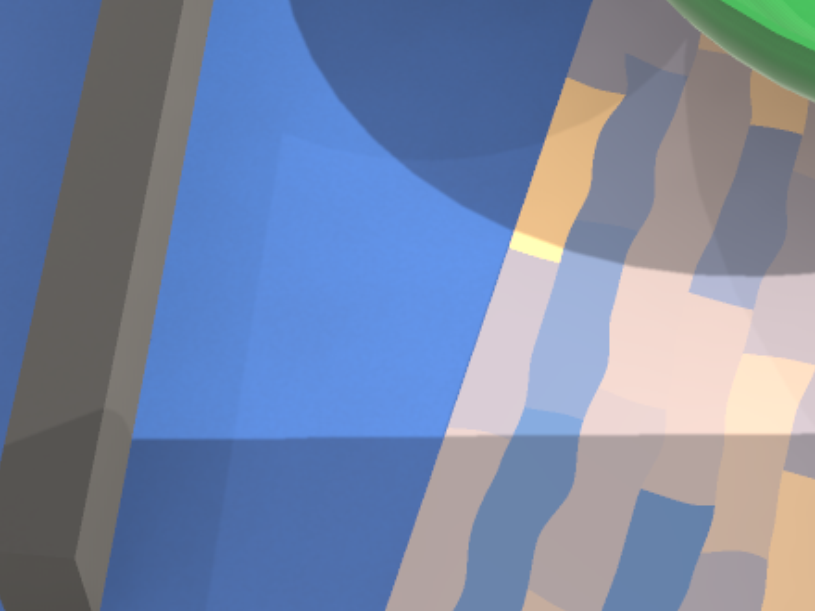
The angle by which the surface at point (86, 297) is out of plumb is 90°.
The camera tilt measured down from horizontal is 58°.
